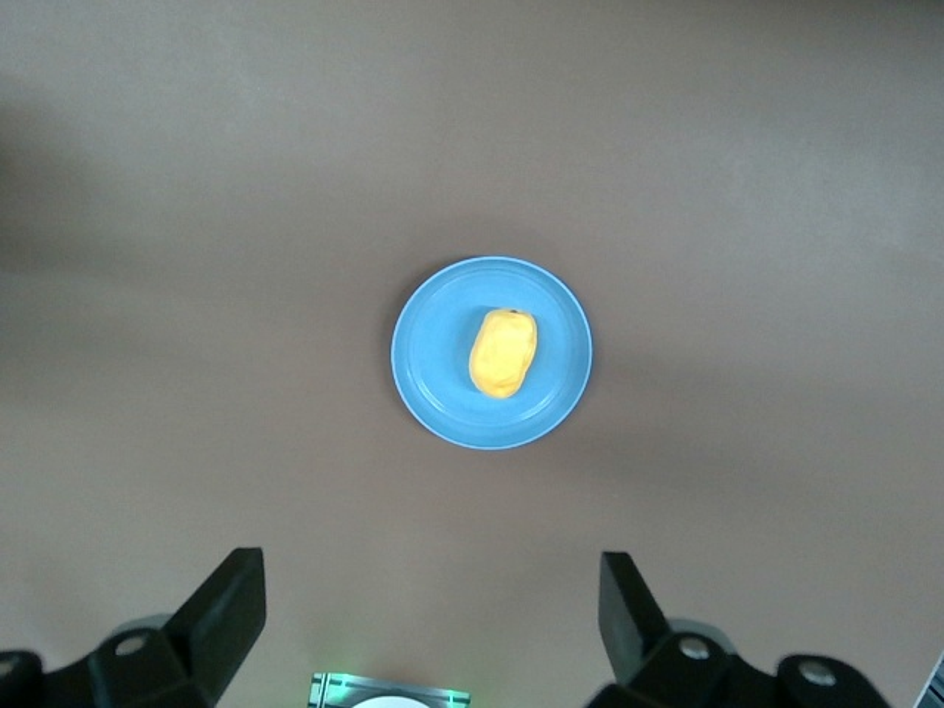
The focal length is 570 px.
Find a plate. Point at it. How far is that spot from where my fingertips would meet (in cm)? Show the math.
Where the fingertips would meet: pixel (438, 564), depth: about 16.4 cm
Plate: pixel (440, 320), depth: about 56.7 cm
Forward = object depth - fingertip depth = 56.7 - 16.4 = 40.3 cm
Right of the fingertips: about -2.4 cm
Down from the fingertips: about -9.5 cm
Straight-line distance = sqrt(forward^2 + right^2 + down^2) = sqrt(40.3^2 + (-2.4)^2 + (-9.5)^2) = 41.5 cm
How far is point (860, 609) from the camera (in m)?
0.688
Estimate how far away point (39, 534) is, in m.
0.624
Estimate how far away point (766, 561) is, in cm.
66.4
